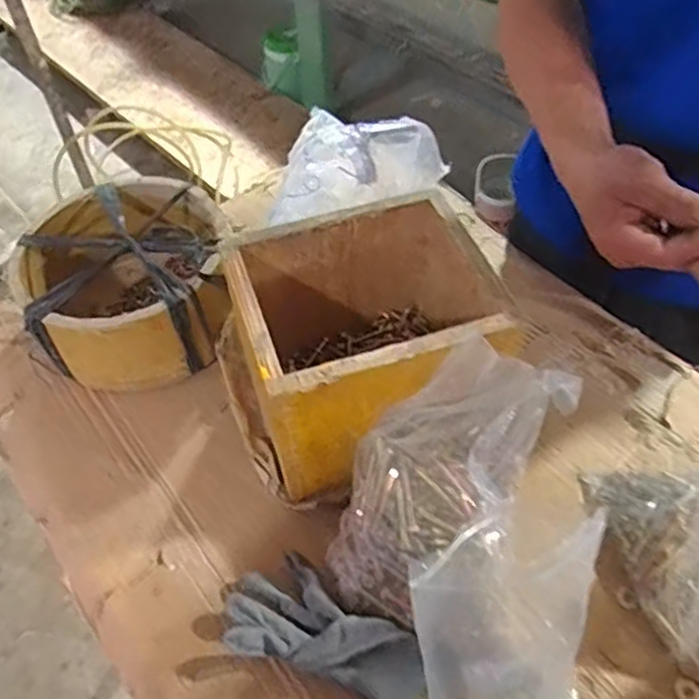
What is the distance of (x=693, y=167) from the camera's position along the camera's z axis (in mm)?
627

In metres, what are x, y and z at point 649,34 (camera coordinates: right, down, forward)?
(0.255, -0.268, 0.574)

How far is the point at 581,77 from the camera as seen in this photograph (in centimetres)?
59.1

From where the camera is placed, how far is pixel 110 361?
0.653m

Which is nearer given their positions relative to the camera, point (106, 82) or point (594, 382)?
point (594, 382)

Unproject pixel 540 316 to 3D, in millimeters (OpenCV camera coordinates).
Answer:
(219, -37, 763)

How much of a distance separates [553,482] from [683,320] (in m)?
0.264

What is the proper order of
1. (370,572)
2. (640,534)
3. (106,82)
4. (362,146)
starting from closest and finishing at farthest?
1. (370,572)
2. (640,534)
3. (362,146)
4. (106,82)

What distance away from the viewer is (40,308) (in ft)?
2.132

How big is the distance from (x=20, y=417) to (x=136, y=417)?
12.4 centimetres

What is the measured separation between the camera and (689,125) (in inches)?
23.80

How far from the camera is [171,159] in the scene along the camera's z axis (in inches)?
92.17

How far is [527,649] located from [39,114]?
2.699 metres

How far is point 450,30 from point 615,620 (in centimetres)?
166.4

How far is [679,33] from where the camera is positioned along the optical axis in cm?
55.9

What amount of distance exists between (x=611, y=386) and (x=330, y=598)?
1.200ft

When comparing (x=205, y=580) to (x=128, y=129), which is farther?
(x=128, y=129)

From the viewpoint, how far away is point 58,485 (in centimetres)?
64.5

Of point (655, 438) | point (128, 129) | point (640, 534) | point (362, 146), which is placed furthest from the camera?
point (128, 129)

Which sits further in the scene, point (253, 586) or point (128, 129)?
point (128, 129)

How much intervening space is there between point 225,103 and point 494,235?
6.847 ft

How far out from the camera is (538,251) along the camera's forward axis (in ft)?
2.582

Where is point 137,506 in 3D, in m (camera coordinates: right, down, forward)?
(-0.199, 0.147, 0.615)
